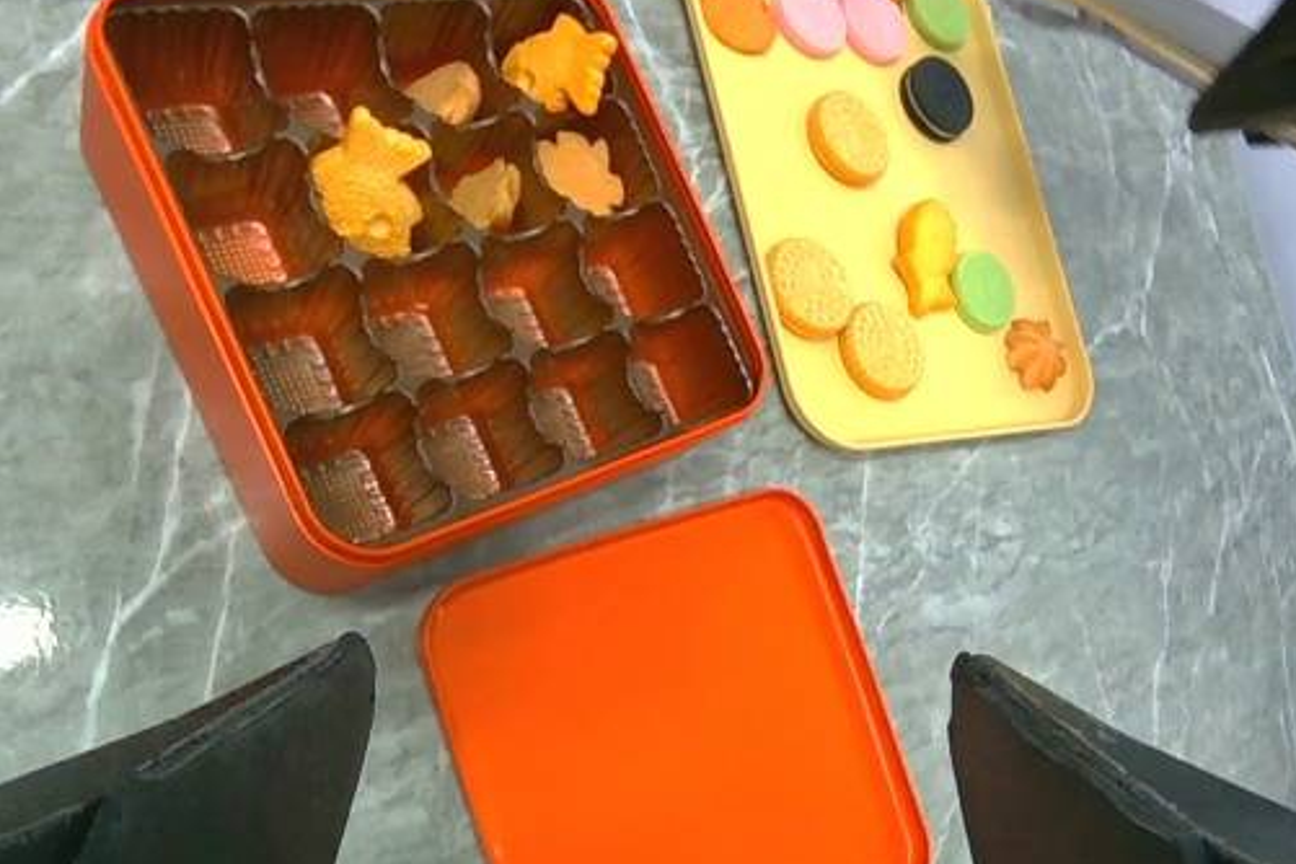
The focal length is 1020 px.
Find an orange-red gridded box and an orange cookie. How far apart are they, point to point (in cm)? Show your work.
Orange-red gridded box: at (306, 549), depth ≈ 29.7 cm
Orange cookie: at (808, 278), depth ≈ 47.0 cm
Difference across the image ≈ 20.9 cm
Depth difference = 47.0 - 29.7 = 17.3 cm
Straight-line distance = √(difference across the image² + depth difference²) = √(20.9² + 17.3²) = 27.1 cm
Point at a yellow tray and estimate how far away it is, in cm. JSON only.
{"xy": [968, 399], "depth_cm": 52.8}
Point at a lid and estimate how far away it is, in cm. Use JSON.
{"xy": [697, 816], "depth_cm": 39.4}
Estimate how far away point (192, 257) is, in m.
0.28
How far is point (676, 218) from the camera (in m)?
0.39
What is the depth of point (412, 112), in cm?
35.0
